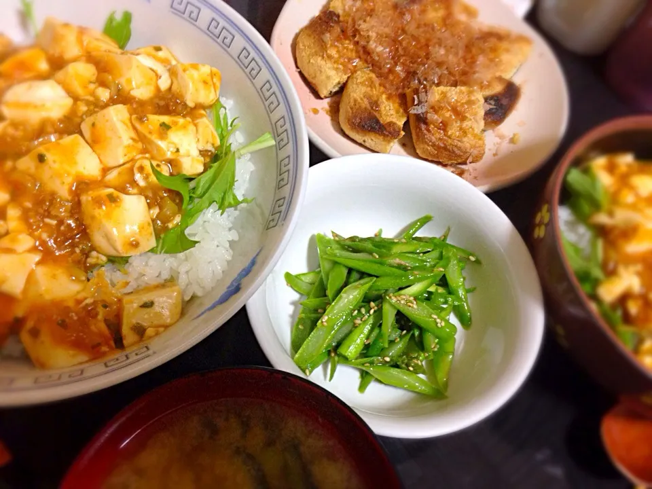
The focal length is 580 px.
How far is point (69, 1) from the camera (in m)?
0.269
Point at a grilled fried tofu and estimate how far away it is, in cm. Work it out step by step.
Position in the image: (325, 53)
Edge pixels: (321, 12), (330, 96)
Apparent size = sqrt((330 - 321)^2 + (96 - 12)^2) = 84 px
Real size: about 4.3 cm
Distance = focal length * real size / apparent size = 580 * 4.3 / 84 = 29.7 cm
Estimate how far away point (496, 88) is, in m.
0.281
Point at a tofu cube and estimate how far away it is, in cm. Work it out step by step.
Position in the image: (63, 339)
Edge pixels: (20, 337), (113, 343)
Apparent size = sqrt((113 - 20)^2 + (343 - 337)^2) = 93 px
Real size: about 3.6 cm
Distance = focal length * real size / apparent size = 580 * 3.6 / 93 = 22.5 cm
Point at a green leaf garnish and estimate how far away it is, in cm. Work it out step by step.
Position in the image: (208, 183)
Edge pixels: (164, 252), (239, 125)
Apparent size = sqrt((239 - 164)^2 + (252 - 125)^2) = 147 px
Real size: about 6.5 cm
Distance = focal length * real size / apparent size = 580 * 6.5 / 147 = 25.6 cm
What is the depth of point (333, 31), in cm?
29.5
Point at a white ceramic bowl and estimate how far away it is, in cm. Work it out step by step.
Position in the image: (491, 303)
Edge pixels: (314, 167), (509, 397)
Apparent size = sqrt((509 - 314)^2 + (397 - 167)^2) = 302 px
Real size: about 13.3 cm
Distance = focal length * real size / apparent size = 580 * 13.3 / 302 = 25.5 cm
